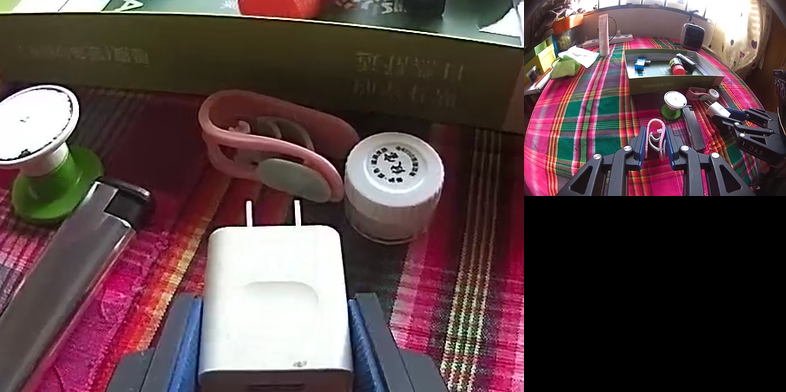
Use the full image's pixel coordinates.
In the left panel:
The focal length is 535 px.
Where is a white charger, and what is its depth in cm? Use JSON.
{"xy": [275, 317], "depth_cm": 11.1}
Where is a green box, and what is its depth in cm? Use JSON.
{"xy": [257, 66], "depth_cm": 17.2}
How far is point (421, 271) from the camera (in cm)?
13.9
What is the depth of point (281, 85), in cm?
17.6
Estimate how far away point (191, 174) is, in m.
0.169
